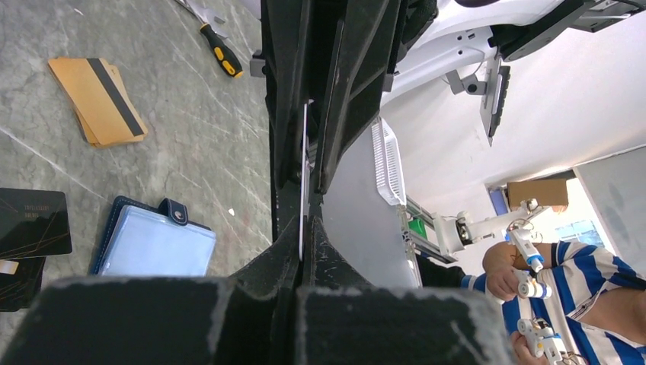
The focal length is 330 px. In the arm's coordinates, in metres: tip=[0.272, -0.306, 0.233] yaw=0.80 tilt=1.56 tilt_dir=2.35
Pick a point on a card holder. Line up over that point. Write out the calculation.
Card holder: at (174, 209)
Going straight down, the gripper lands at: (96, 310)
Offset right in the picture ≈ 0.020 m
Offset up in the picture ≈ 0.095 m
Picture right, in the arm's axes = (cos(yaw), sin(yaw)) = (cos(0.80), sin(0.80)) = (0.697, 0.717)
Picture up, in the arm's axes = (-sin(yaw), cos(yaw)) = (-0.717, 0.697)
Move = offset right × picture right + offset up × picture up = 0.020 × (0.697, 0.717) + 0.095 × (-0.717, 0.697) = (-0.054, 0.081) m
Goal = tip + move = (0.272, -0.306) + (-0.054, 0.081) = (0.218, -0.225) m
Length of the move = √((-0.054)² + 0.081²) = 0.097 m
Lined up before the move (within 0.02 m)? 0.097 ≥ 0.02, so no
